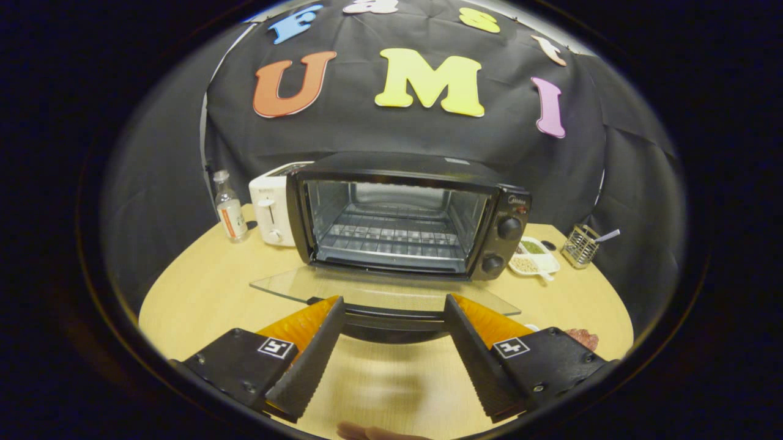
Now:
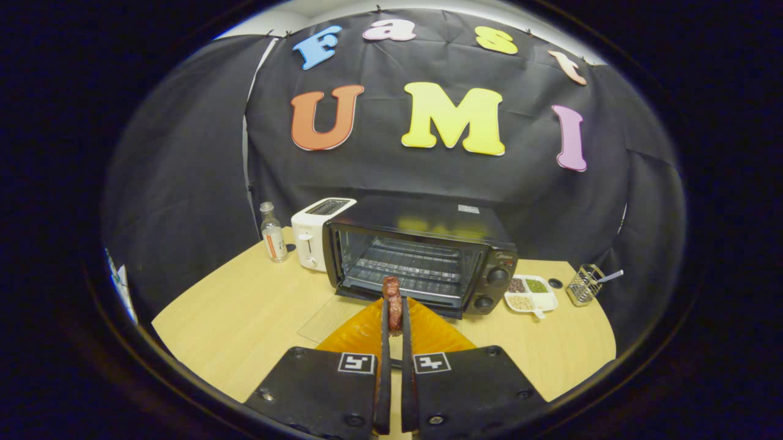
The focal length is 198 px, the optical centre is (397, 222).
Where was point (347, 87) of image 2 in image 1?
[319, 53]
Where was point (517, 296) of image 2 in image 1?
[517, 258]
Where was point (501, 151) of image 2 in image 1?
[481, 113]
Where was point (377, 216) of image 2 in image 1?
[354, 162]
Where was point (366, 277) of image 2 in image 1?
[344, 246]
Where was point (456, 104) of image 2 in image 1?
[434, 68]
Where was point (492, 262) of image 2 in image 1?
[503, 208]
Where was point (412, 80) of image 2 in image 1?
[389, 47]
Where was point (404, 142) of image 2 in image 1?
[377, 101]
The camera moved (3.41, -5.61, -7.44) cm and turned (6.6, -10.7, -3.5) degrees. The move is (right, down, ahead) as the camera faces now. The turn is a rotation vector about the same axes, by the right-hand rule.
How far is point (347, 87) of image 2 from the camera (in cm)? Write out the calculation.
Same point in image 1: (319, 53)
Lens distortion: too large to triangulate
Estimated depth ≈ 55.4 cm
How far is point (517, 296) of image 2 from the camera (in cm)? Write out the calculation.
Same point in image 1: (517, 258)
Lens distortion: too large to triangulate
Estimated depth ≈ 37.5 cm
